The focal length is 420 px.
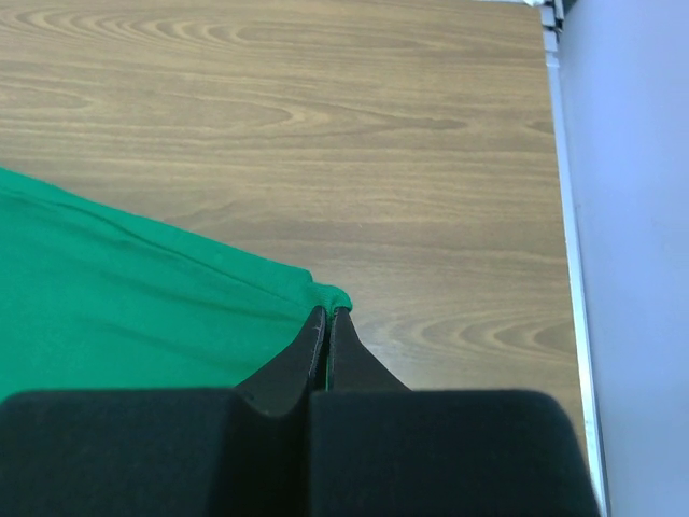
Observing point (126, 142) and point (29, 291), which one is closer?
point (29, 291)

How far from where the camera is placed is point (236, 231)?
291 mm

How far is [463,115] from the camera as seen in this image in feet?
1.09

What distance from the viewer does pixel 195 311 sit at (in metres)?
0.27

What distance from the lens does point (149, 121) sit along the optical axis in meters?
0.31

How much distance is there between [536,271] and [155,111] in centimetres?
30.3

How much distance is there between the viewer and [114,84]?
31.9 cm

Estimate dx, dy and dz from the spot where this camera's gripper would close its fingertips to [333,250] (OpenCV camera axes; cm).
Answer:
(-0.4, -2.7, 14.3)

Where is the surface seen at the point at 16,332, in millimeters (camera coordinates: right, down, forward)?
(-207, 45, 261)

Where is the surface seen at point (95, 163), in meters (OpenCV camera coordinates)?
(-0.180, -0.070, 0.299)

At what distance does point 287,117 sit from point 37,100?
0.611 ft

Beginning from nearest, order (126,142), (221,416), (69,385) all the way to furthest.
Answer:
(221,416), (69,385), (126,142)

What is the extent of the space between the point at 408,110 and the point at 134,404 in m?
0.33

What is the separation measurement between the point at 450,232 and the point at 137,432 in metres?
0.29

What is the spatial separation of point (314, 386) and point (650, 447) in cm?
27.7

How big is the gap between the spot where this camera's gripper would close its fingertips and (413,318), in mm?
143

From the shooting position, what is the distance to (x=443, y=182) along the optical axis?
0.31 m

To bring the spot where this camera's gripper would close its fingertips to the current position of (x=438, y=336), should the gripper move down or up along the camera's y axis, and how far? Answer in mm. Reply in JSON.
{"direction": "down", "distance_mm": 30}

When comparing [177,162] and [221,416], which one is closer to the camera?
[221,416]

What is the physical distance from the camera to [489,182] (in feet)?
1.04

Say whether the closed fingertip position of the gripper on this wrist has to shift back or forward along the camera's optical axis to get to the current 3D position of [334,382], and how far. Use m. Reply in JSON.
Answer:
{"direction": "back", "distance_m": 0.067}

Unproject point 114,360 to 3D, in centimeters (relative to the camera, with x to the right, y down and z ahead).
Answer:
(-14.5, 6.2, 26.1)

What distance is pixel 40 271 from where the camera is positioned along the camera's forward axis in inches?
10.64

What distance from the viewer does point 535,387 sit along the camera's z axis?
0.898 feet

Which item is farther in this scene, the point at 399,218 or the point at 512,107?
the point at 512,107

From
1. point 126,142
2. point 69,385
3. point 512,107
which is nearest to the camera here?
point 69,385

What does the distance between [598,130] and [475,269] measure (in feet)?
0.54
